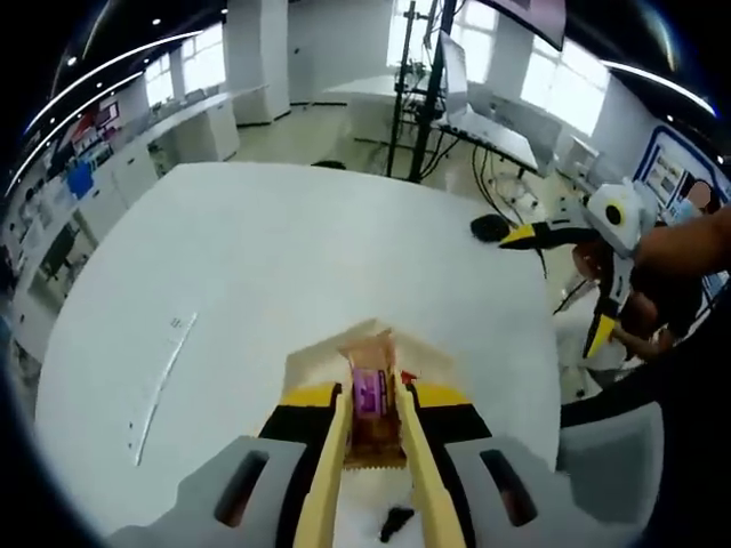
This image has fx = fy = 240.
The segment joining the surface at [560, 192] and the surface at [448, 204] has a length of 323.1 cm.
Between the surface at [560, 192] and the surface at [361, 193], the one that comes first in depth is the surface at [361, 193].
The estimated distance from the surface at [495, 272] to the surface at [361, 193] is 31.7 cm.
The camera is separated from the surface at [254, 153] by 228.7 cm.
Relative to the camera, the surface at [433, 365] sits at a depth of 27.4 cm.
